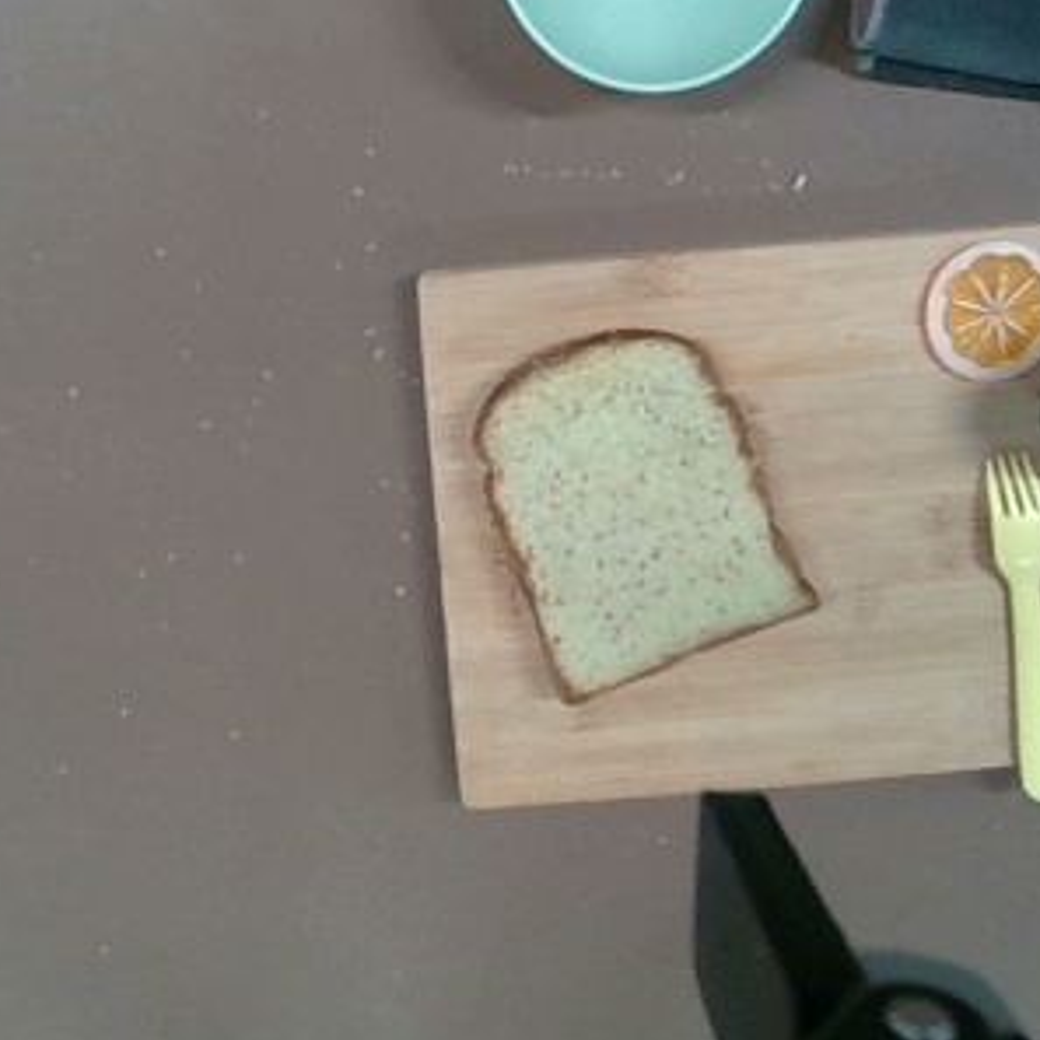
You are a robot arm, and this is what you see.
Question: I'd like to know the width of the bread slice @ (646, 551).
Answer: Approximately 109 millimeters.

Question: Please report the distance between the lens and the bread slice @ (646, 551).
Answer: Estimated at 553 millimeters.

